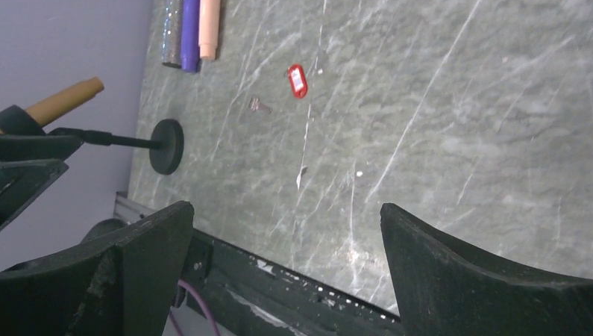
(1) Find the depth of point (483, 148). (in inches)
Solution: ~11.2 in
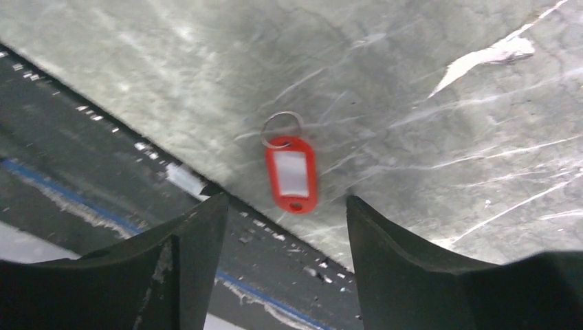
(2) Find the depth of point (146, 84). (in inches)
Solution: ~4.7 in
